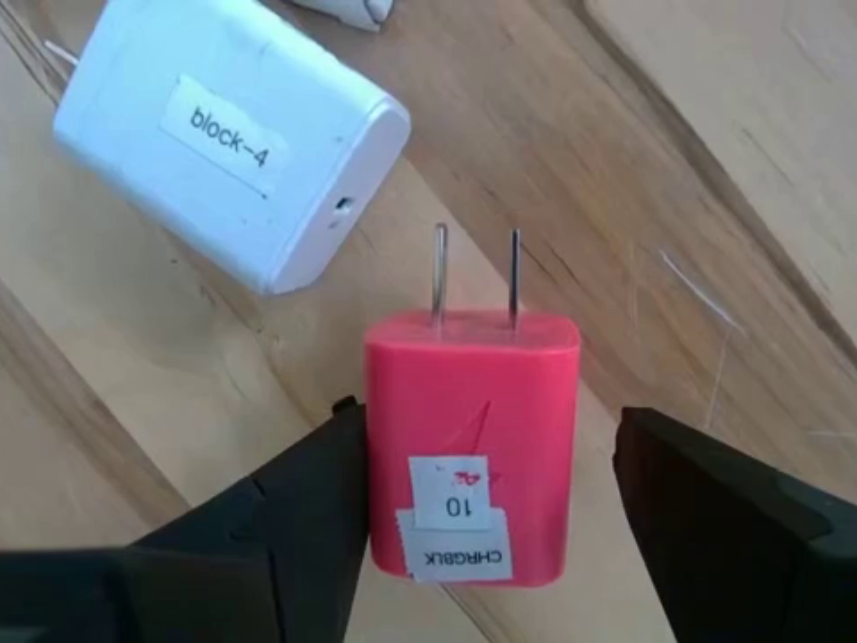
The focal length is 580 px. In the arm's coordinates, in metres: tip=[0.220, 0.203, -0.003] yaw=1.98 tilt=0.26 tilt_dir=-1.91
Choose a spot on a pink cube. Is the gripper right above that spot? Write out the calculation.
Pink cube: at (474, 445)
Spot straight below the gripper: (502, 422)
Gap right in the image ≈ -0.002 m
Gap up in the image ≈ 0.004 m
Image right, in the arm's axes = (cos(yaw), sin(yaw)) = (cos(1.98), sin(1.98)) = (-0.398, 0.917)
Image up, in the arm's axes = (-sin(yaw), cos(yaw)) = (-0.917, -0.398)
Move = gap right × image right + gap up × image up = -0.002 × (-0.398, 0.917) + 0.004 × (-0.917, -0.398) = (-0.003, -0.003) m
Goal = tip + move = (0.220, 0.203) + (-0.003, -0.003) = (0.217, 0.200) m
Distance to move = √((-0.003)² + (-0.003)²) = 0.004 m
Lined up (within 0.02 m)? 0.004 < 0.02, so yes
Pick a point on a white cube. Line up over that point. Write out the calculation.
White cube: at (232, 152)
Spot straight below the gripper: (502, 422)
Gap right in the image ≈ -0.039 m
Gap up in the image ≈ 0.046 m
Image right, in the arm's axes = (cos(yaw), sin(yaw)) = (cos(1.98), sin(1.98)) = (-0.398, 0.917)
Image up, in the arm's axes = (-sin(yaw), cos(yaw)) = (-0.917, -0.398)
Move = gap right × image right + gap up × image up = -0.039 × (-0.398, 0.917) + 0.046 × (-0.917, -0.398) = (-0.027, -0.054) m
Goal = tip + move = (0.220, 0.203) + (-0.027, -0.054) = (0.193, 0.149) m
Distance to move = √((-0.027)² + (-0.054)²) = 0.060 m
Lined up before the move (within 0.02 m)? 0.060 ≥ 0.02, so no
